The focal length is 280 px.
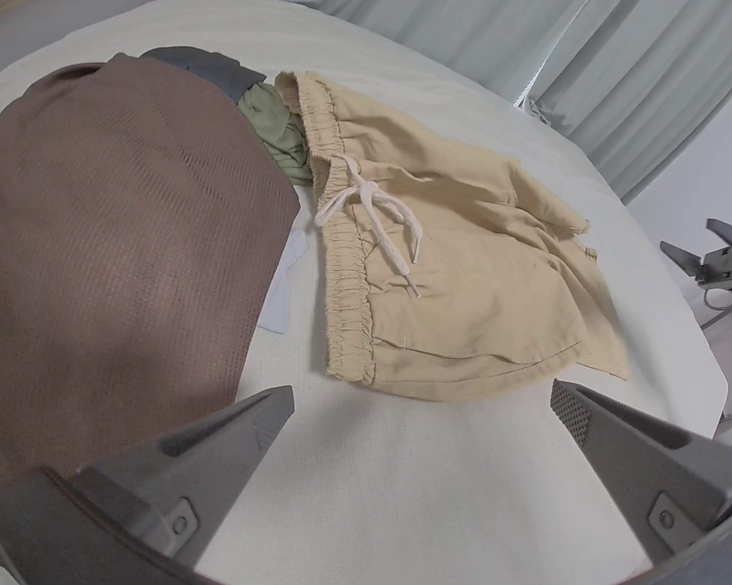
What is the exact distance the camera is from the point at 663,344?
351 mm

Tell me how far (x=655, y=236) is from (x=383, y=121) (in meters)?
2.176

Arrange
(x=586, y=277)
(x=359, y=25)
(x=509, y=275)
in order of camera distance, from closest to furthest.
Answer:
(x=509, y=275), (x=586, y=277), (x=359, y=25)

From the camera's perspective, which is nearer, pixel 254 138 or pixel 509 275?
pixel 254 138

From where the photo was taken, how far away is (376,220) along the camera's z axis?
0.207 m

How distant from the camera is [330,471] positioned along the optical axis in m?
0.145

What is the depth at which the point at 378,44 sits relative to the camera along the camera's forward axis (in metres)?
0.651

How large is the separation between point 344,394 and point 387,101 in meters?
0.447

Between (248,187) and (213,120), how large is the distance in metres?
0.071

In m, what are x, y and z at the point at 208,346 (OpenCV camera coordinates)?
(-0.083, 0.030, 0.139)

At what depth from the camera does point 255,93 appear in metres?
0.223

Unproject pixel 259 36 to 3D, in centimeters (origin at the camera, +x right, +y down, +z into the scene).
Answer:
(-22.9, -46.9, 38.1)

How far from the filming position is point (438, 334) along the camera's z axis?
0.199 metres

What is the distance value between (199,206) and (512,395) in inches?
10.64

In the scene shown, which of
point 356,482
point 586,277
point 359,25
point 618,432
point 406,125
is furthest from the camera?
point 359,25

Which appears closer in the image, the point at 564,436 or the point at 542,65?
the point at 564,436

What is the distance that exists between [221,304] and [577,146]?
5.906ft

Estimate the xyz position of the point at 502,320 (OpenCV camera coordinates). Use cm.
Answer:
(12.4, 2.8, 23.5)

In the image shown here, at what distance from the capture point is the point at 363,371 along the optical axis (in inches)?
6.57

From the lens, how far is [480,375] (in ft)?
0.621

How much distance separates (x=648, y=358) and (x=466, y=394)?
40.5 centimetres

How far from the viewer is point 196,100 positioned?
0.598 ft

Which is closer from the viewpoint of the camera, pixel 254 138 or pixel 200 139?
pixel 200 139
